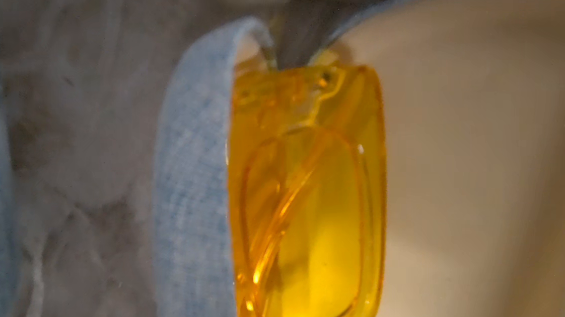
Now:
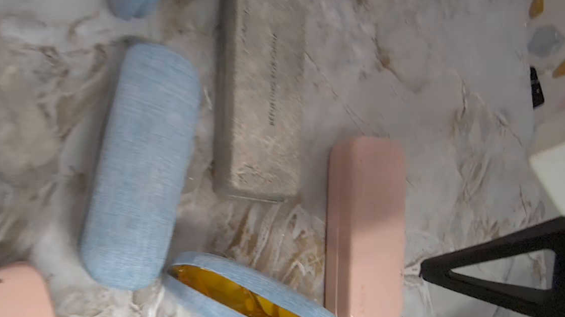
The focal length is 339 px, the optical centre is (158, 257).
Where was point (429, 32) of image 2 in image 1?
out of view
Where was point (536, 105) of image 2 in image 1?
out of view
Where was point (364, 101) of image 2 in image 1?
out of view
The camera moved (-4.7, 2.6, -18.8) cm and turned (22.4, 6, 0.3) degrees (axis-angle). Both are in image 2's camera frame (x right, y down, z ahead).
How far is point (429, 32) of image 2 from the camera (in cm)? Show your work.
In image 1: out of view, so can't triangulate
Estimated depth: about 36.4 cm
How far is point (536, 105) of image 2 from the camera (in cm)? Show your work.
In image 1: out of view, so can't triangulate
Estimated depth: about 45.8 cm
